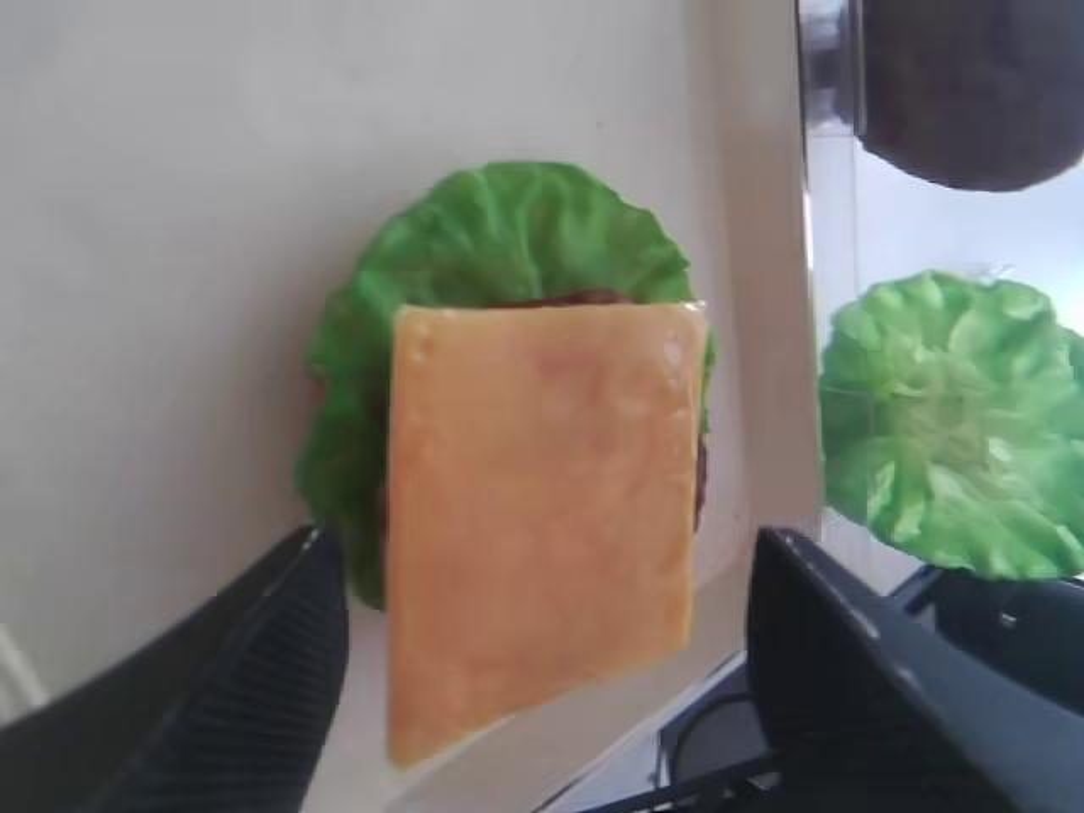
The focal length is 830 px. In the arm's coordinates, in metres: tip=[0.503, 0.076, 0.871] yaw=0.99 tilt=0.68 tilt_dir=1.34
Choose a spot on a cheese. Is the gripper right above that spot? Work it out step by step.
Cheese: pixel (542, 510)
Where the gripper would land: (395, 483)
Error right in the image ≈ 0.031 m
Error up in the image ≈ -0.011 m
Image right, in the arm's axes = (cos(yaw), sin(yaw)) = (cos(0.99), sin(0.99)) = (0.549, 0.836)
Image up, in the arm's axes = (-sin(yaw), cos(yaw)) = (-0.836, 0.549)
Move = error right * image right + error up * image up = 0.031 * (0.549, 0.836) + (-0.011) * (-0.836, 0.549) = (0.026, 0.020) m
Target = tip + move = (0.503, 0.076) + (0.026, 0.020) = (0.529, 0.096) m
Length of the move = sqrt(0.026^2 + 0.020^2) = 0.033 m
Lined up (within 0.02 m)? 0.033 >= 0.02, so no
